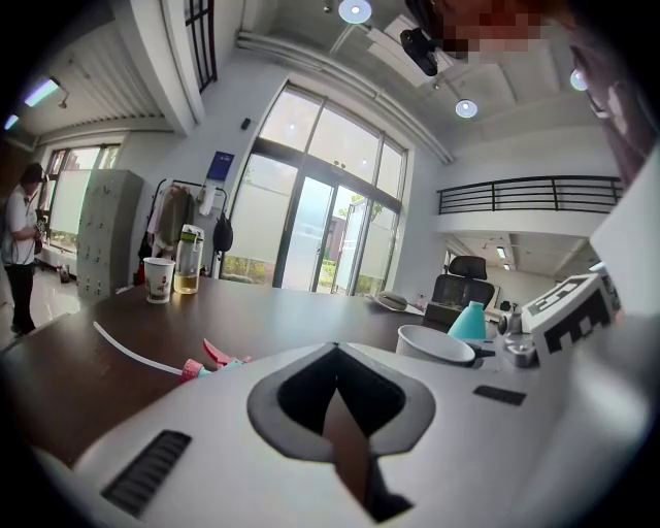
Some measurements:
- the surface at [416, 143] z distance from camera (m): 3.2
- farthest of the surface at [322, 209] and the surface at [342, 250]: surface at [342, 250]
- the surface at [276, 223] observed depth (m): 2.5
